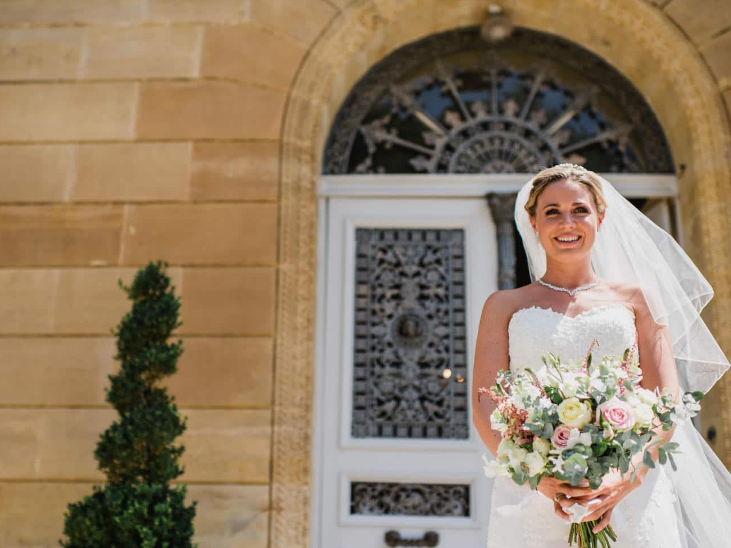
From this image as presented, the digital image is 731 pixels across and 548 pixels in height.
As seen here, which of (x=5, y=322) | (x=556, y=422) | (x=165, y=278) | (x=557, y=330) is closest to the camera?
(x=556, y=422)

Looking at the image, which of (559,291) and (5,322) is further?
(5,322)

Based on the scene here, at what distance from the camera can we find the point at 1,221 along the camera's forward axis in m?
4.76

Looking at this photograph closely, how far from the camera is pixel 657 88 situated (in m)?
5.08

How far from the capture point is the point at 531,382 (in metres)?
2.10

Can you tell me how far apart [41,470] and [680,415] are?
389 cm

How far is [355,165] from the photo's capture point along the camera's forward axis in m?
5.28

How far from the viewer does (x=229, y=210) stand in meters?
4.67

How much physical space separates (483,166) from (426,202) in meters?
0.52

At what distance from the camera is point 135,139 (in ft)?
15.8

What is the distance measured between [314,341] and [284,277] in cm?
47

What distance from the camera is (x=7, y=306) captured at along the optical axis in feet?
15.1

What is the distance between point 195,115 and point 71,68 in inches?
39.8

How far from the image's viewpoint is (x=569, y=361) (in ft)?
7.04

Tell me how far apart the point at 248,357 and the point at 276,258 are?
2.23ft

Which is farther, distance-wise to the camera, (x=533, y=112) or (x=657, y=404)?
(x=533, y=112)

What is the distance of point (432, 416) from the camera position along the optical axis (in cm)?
465

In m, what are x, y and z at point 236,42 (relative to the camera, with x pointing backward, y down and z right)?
(-4.95, -1.66, -0.93)

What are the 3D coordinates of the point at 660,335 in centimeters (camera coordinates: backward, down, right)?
(-245, 22, 107)

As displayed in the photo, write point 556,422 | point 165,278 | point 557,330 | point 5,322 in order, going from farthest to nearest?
point 5,322
point 165,278
point 557,330
point 556,422

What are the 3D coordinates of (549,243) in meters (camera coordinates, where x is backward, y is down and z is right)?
(-2.53, -0.11, 0.68)

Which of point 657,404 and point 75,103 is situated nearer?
point 657,404

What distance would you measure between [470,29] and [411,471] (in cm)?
345
